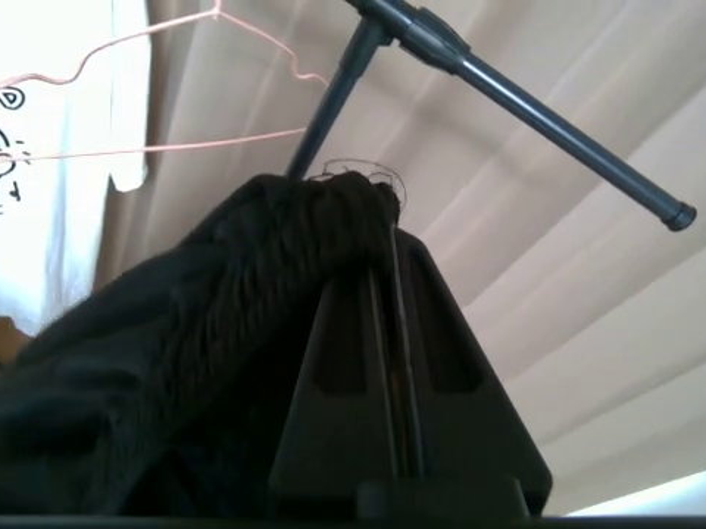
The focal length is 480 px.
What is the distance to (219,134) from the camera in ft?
2.651

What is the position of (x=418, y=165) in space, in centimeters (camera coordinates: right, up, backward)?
(9.9, 15.3, -73.8)

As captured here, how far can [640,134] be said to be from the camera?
24.31 inches

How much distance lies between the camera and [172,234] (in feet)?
3.169

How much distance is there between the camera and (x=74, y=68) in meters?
0.581

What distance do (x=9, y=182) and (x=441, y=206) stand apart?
631mm

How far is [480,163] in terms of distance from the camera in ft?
2.272

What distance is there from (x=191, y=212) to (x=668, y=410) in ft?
3.241

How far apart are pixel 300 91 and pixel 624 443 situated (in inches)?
36.92

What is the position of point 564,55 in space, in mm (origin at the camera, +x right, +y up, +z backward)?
(257, 256, -587)

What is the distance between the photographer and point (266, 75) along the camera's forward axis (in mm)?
739

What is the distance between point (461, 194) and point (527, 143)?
4.67 inches

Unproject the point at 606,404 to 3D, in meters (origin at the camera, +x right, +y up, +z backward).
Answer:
(0.490, -0.271, -0.939)

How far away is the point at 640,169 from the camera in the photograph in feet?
2.097

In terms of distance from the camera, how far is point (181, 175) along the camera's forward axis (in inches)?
33.51

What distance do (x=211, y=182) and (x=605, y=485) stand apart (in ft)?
3.562

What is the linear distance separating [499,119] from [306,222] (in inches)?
23.85

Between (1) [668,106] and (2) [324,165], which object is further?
(2) [324,165]

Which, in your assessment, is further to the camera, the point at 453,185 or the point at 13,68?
the point at 453,185

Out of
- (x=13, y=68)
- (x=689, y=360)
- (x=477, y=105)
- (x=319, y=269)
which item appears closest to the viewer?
(x=319, y=269)

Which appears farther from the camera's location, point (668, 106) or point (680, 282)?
point (680, 282)

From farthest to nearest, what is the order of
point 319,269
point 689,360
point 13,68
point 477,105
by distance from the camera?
point 689,360, point 477,105, point 13,68, point 319,269

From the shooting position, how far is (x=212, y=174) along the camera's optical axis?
88.6 cm
